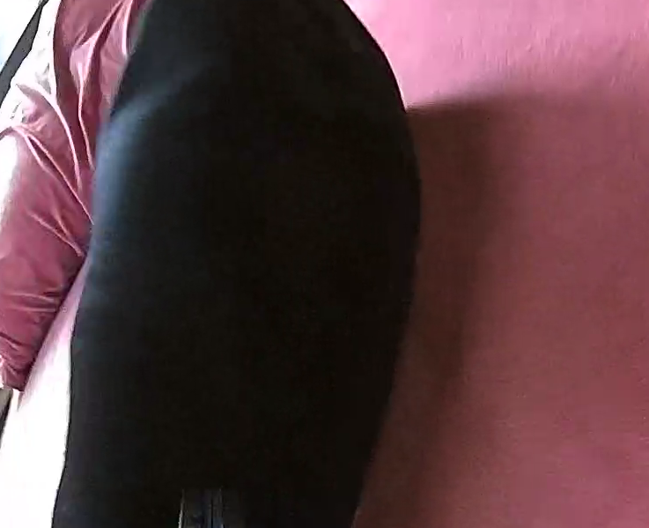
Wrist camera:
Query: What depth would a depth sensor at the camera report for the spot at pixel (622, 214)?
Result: ~0.136 m
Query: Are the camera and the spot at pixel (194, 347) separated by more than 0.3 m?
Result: no
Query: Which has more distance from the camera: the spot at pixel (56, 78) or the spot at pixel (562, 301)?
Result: the spot at pixel (56, 78)
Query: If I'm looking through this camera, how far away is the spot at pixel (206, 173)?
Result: ~0.144 m
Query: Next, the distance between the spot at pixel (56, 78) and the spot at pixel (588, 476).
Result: ~0.934 m
